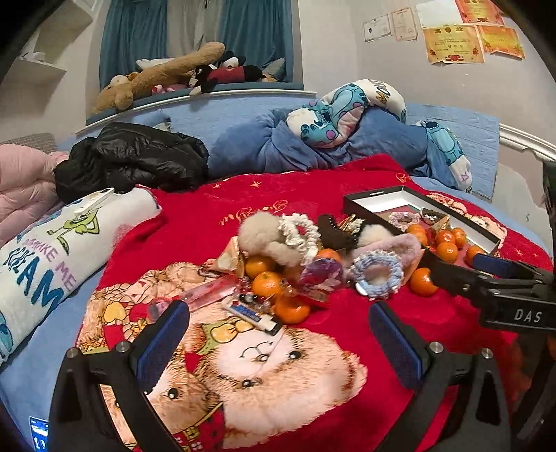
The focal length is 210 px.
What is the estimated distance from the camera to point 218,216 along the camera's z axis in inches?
18.68

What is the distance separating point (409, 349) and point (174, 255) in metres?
0.353

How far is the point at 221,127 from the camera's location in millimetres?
1111

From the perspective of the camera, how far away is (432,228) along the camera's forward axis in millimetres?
332

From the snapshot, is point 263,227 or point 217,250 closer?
point 263,227

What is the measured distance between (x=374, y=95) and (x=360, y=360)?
87.7 cm

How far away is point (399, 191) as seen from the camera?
495 mm

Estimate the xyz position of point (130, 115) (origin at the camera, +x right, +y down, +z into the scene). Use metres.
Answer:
(-0.873, -0.731, 0.873)

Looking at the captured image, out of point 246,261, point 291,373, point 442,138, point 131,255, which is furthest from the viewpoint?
point 442,138

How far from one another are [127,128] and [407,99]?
1.413m

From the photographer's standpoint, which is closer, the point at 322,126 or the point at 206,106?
the point at 322,126

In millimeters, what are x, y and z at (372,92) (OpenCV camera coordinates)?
(369, -577, 630)

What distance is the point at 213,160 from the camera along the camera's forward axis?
2.514 feet

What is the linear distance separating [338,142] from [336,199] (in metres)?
0.372

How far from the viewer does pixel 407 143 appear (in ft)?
2.158

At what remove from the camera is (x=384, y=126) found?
0.660 metres

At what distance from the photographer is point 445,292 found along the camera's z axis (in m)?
0.220

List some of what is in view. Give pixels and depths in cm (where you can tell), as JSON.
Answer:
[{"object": "black jacket", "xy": [132, 160], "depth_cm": 54.8}, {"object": "phone", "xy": [38, 433]}, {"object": "plush toy", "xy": [341, 115], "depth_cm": 70.4}, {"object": "printed white pillow", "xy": [45, 250]}]
